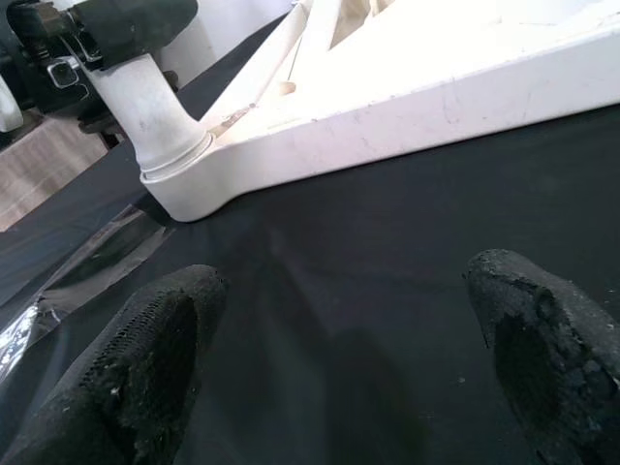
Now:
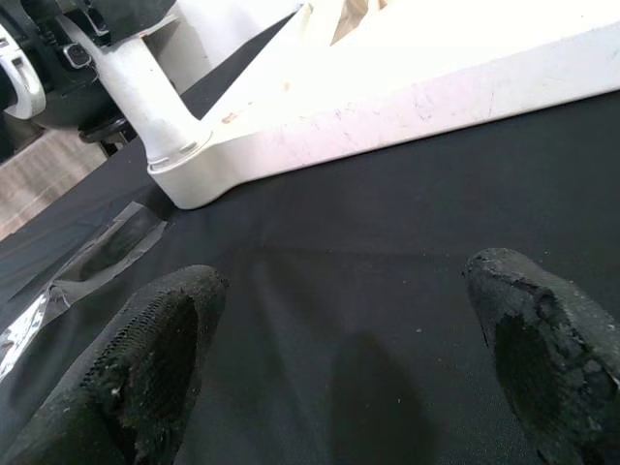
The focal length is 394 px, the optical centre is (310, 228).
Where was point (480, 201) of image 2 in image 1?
[520, 220]
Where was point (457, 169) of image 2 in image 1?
[490, 181]
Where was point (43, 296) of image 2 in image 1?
[31, 309]
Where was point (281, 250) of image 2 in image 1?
[292, 268]
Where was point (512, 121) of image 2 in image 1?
[551, 128]
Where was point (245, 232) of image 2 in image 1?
[252, 245]
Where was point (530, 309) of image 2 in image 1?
on the gripper
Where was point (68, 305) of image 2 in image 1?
[58, 320]
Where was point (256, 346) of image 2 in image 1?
[265, 385]
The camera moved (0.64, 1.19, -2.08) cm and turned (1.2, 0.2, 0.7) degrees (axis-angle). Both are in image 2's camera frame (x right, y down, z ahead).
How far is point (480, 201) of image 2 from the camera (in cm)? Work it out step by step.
In image 1: (520, 220)
Lens distortion: small
Without the rotation = (520, 220) rotated by (-1.2, -0.2, -0.7) degrees = (518, 226)
Parallax in x = 518 − 480 = 38 px
Pixels from centre = 518 − 310 = 208 px
Depth = (focal length × move right − pixels from centre × move ahead) / parallax = (394 × 0.64 − 208 × (-2.08)) / 38 = (252.16 − (-432.64)) / 38 = 684.8 / 38 = 18.0 cm
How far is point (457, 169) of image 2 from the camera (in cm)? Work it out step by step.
In image 1: (490, 181)
Lens distortion: small
Without the rotation = (490, 181) rotated by (-1.2, -0.2, -0.7) degrees = (487, 187)
Parallax in x = 487 − 457 = 30 px
Pixels from centre = 487 − 310 = 177 px
Depth = (focal length × move right − pixels from centre × move ahead) / parallax = (394 × 0.64 − 177 × (-2.08)) / 30 = (252.16 − (-368.16)) / 30 = 620.32 / 30 = 20.7 cm
